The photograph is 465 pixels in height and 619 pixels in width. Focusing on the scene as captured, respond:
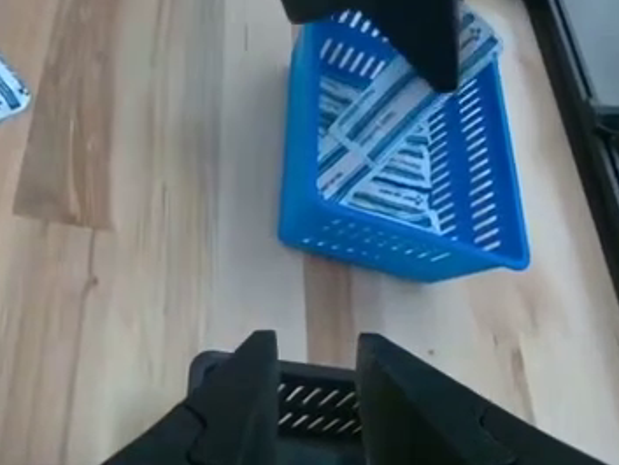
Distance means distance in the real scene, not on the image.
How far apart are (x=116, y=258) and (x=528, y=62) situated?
0.372 m

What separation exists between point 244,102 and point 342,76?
7.0 cm

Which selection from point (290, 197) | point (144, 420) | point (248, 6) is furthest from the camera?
point (248, 6)

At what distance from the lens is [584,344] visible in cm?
34.4

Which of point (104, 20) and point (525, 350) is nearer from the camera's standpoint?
point (104, 20)

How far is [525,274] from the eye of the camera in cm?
34.8

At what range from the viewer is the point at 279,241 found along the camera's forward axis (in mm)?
276

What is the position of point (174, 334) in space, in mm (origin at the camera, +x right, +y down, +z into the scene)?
(-56, 42, 231)

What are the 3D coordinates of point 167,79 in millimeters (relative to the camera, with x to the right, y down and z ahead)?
(-73, -78, 289)

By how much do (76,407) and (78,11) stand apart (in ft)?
0.647

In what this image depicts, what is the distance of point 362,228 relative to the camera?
9.71 inches

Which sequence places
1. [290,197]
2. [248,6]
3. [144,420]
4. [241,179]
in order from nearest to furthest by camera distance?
[144,420] < [290,197] < [241,179] < [248,6]

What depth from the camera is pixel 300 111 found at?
0.266 metres

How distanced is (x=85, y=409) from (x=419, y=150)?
235mm

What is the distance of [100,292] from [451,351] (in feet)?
0.576

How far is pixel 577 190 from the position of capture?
415 millimetres

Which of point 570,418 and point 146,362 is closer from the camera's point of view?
point 146,362

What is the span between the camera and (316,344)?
0.259 m

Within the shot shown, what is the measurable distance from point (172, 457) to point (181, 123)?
0.788 feet

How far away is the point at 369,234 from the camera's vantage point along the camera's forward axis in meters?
0.250

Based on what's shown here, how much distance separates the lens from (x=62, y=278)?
0.219m

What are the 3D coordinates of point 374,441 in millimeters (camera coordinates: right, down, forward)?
(10, 34, 92)

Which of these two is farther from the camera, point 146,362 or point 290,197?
point 290,197
